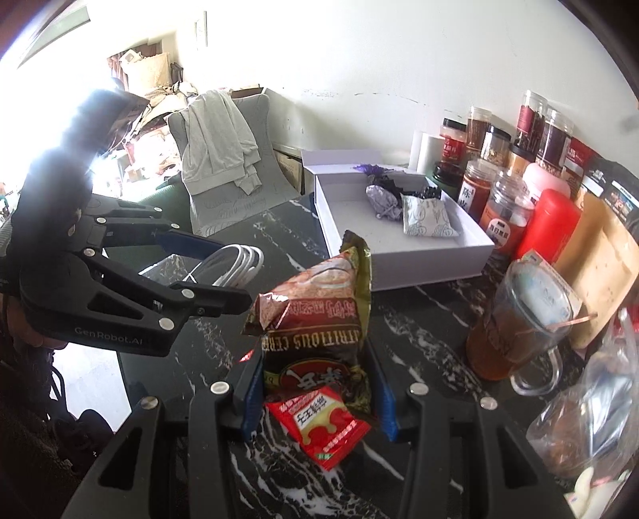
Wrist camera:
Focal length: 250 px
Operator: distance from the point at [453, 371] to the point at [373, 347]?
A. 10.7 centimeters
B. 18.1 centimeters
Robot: B
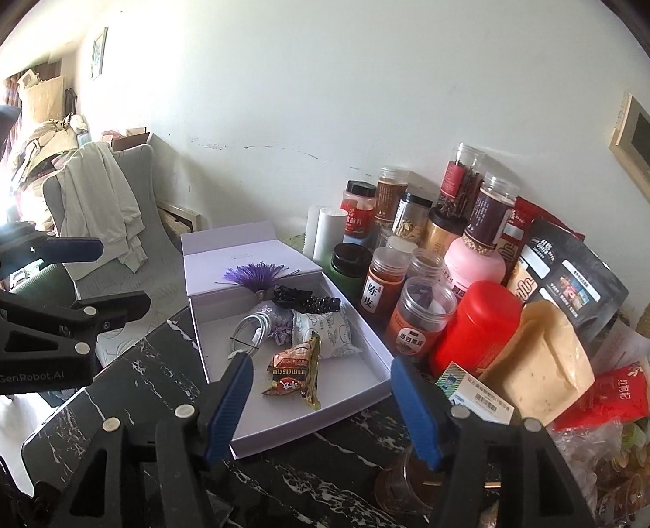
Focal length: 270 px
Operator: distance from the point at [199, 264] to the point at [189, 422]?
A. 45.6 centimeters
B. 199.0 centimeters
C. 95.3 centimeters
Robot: A
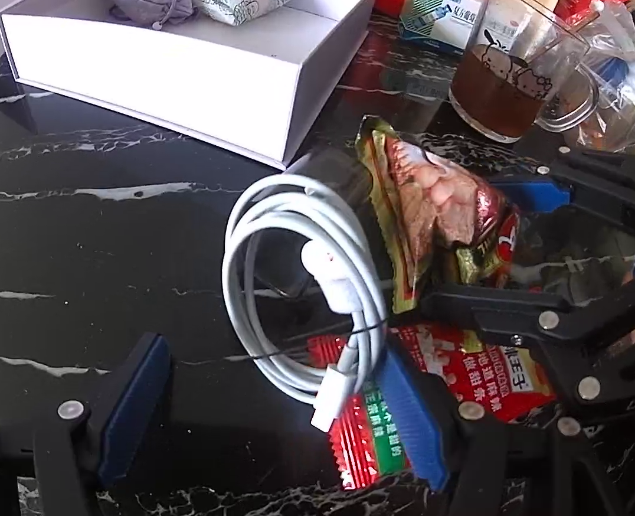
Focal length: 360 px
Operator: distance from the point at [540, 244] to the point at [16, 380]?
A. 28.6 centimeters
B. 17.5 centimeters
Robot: A
